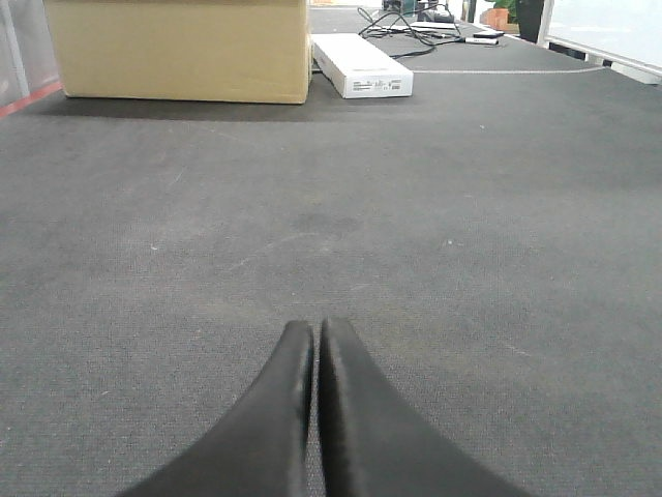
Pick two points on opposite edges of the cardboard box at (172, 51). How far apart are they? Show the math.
True size ≈ 44.7 cm
Edges: (55, 51), (309, 51)
Size in pixels = 309 - 55 = 254 px
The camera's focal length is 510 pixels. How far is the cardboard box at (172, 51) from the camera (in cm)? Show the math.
Depth = focal length · true size / size in pixels = 510 · 44.7 / 254 = 89.8 cm
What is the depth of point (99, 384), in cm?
32.5
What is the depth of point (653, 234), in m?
0.512
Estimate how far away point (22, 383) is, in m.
0.325
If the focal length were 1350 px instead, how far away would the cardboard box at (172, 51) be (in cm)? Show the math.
Depth = focal length · true size / size in pixels = 1350 · 44.7 / 254 = 237.6 cm
